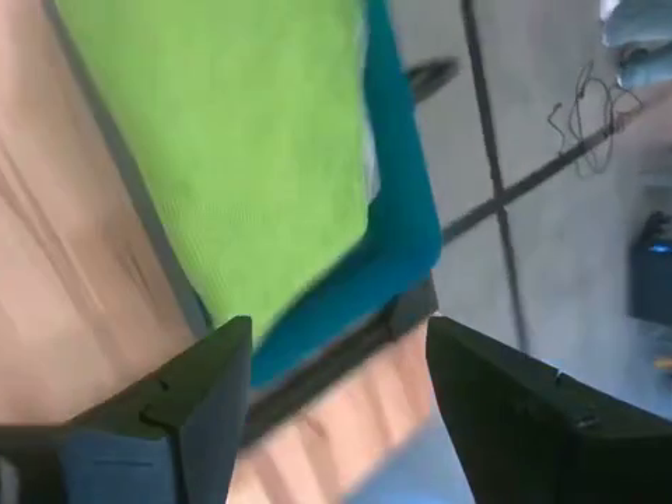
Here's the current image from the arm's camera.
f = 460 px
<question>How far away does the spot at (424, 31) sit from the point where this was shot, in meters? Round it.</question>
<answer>1.61</answer>
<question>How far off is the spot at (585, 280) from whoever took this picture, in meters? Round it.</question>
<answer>2.65</answer>
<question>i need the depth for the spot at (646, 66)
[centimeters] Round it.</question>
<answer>246</answer>
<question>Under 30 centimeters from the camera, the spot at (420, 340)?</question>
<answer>nope</answer>
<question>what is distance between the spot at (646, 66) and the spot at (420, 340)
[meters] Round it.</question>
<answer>2.72</answer>
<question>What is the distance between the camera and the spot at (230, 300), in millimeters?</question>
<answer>226</answer>
